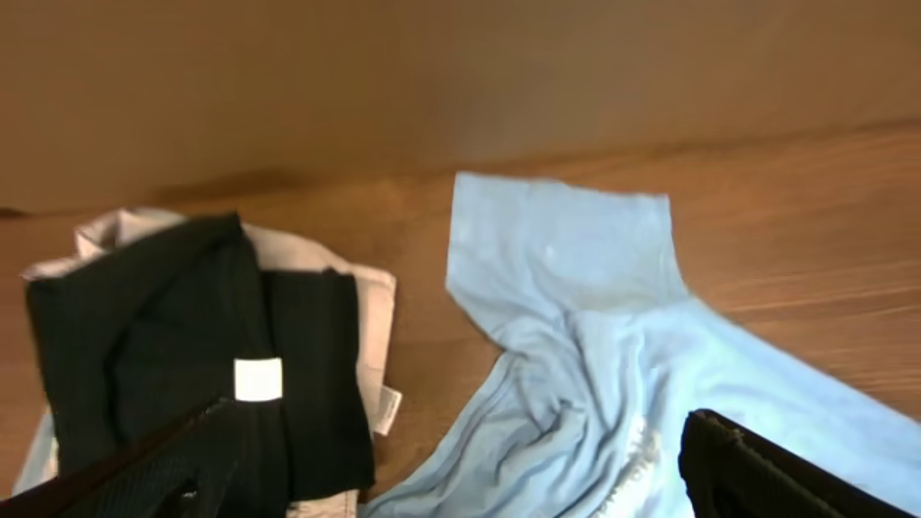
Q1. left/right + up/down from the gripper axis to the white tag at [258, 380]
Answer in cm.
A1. Left 13.4 cm, down 13.4 cm

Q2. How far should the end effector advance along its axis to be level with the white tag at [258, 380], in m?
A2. 0.170 m

